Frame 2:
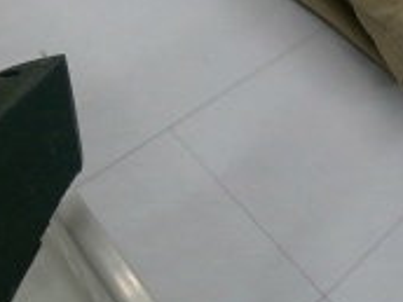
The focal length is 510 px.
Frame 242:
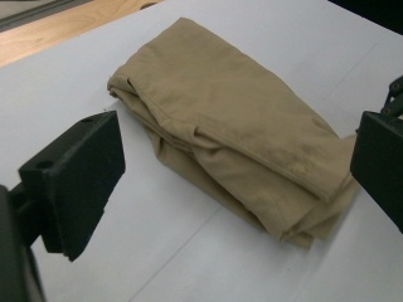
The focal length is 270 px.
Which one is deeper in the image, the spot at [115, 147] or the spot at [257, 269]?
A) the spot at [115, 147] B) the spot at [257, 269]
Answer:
B
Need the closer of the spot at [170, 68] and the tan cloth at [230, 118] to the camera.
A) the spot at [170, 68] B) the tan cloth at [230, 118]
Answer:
B
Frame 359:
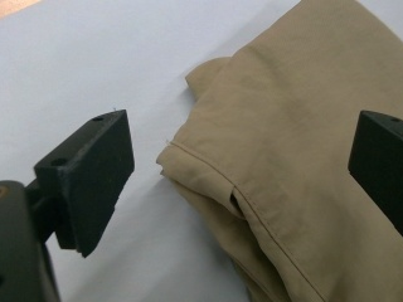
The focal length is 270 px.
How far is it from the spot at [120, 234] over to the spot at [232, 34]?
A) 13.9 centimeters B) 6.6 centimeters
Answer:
A
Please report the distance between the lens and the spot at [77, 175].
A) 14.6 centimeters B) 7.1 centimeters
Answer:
B
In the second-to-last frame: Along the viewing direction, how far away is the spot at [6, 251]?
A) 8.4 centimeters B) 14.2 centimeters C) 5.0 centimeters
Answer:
C
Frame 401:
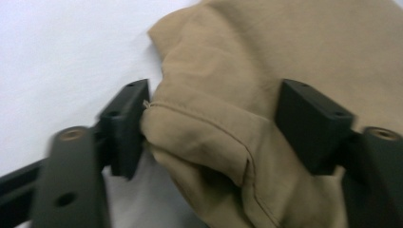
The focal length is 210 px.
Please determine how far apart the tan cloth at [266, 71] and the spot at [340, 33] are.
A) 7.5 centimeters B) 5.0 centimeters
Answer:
A
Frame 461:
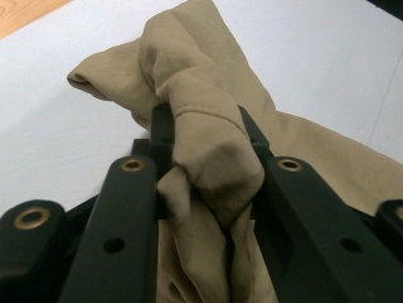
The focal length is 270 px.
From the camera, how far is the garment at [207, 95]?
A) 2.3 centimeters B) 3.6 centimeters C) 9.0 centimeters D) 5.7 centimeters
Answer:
C
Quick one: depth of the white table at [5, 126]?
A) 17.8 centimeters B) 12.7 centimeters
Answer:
A
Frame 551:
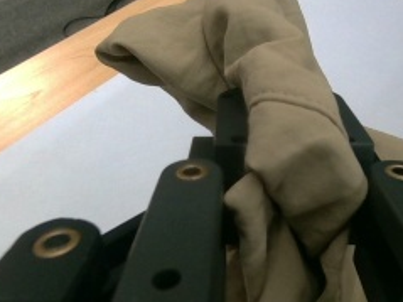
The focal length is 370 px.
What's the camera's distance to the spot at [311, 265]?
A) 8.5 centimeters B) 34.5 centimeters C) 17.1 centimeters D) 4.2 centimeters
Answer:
A
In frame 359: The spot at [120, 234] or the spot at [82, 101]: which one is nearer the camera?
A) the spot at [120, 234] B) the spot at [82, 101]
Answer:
A
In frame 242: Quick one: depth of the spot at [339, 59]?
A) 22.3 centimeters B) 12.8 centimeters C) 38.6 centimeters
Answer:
C
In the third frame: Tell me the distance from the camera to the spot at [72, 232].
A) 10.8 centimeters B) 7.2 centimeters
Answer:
B
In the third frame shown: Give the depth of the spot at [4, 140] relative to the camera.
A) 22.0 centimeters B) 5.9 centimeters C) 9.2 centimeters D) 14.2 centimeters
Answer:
D
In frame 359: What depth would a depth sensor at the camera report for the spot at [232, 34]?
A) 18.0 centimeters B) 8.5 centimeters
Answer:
A
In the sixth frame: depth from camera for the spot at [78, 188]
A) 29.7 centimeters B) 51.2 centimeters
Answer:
A
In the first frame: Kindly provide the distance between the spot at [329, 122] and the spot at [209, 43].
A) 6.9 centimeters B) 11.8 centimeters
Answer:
A
